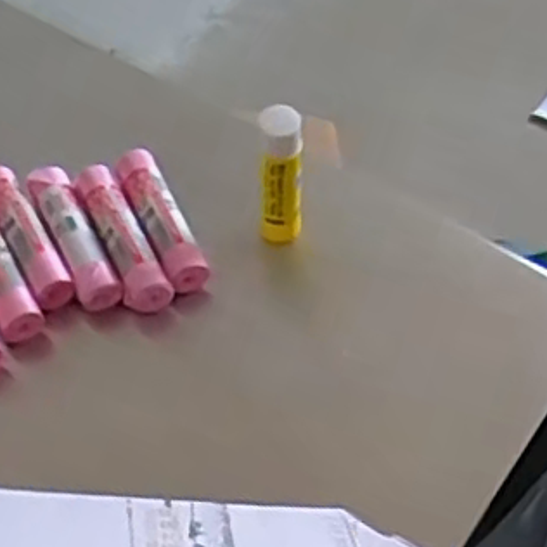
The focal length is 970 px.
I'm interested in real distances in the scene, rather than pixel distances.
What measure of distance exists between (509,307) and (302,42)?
1052 mm

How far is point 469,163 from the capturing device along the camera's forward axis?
1.46 m

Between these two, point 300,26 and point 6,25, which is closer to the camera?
point 6,25

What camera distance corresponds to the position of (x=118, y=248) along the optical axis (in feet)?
2.22

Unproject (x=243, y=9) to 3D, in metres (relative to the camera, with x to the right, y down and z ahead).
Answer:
(-0.054, -0.458, 1.698)

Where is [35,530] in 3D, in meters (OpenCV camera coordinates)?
(-0.080, 0.086, 0.320)

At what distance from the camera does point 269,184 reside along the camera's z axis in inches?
26.39

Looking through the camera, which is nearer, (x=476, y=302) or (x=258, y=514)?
(x=258, y=514)

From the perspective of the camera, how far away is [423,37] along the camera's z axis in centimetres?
186.1

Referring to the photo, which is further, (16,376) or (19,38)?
(19,38)

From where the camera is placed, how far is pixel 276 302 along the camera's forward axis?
70.6cm

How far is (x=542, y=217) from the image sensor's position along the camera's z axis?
147.0 cm

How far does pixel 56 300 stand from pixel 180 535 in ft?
1.16

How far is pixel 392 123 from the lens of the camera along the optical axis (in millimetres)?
1912

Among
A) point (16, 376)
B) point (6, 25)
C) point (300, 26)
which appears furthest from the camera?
point (300, 26)

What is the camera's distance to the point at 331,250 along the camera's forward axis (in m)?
0.71

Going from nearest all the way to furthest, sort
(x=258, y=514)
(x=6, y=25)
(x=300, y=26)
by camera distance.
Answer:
(x=258, y=514) → (x=6, y=25) → (x=300, y=26)

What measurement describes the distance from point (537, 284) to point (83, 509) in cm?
45.2

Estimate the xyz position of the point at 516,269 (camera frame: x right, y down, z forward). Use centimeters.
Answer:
(17.4, -0.3, 70.8)

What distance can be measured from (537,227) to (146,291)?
0.95m

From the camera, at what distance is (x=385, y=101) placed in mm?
1869

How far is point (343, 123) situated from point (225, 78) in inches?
11.68

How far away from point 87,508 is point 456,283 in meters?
0.43
